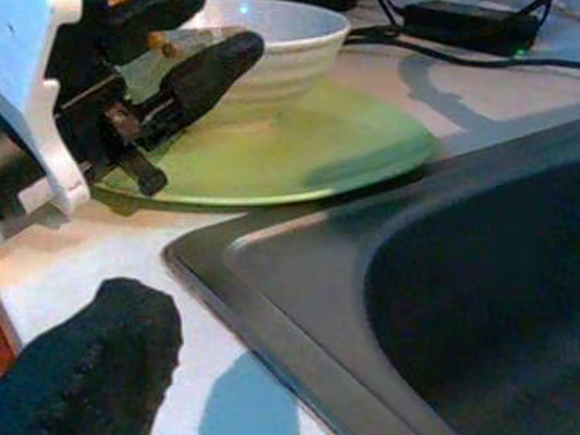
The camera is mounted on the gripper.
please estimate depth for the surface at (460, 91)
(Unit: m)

0.503

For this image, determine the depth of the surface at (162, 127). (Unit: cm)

27.2

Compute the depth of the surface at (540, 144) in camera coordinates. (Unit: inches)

16.0

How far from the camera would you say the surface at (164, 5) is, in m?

0.299

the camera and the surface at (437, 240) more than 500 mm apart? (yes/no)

No.

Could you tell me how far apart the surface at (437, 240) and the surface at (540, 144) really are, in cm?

12.8

